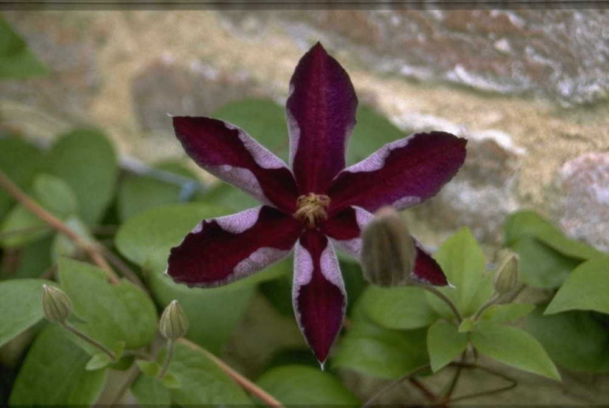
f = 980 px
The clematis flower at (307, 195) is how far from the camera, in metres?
That's 0.363 metres.

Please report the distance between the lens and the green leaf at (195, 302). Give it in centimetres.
The depth is 45.2 centimetres.

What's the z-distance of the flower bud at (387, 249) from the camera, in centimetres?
That's 29.9 centimetres.

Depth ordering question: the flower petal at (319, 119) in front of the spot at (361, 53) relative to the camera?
Yep

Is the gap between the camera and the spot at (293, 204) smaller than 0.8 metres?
Yep

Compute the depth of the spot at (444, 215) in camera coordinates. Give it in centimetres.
About 45.6 centimetres.

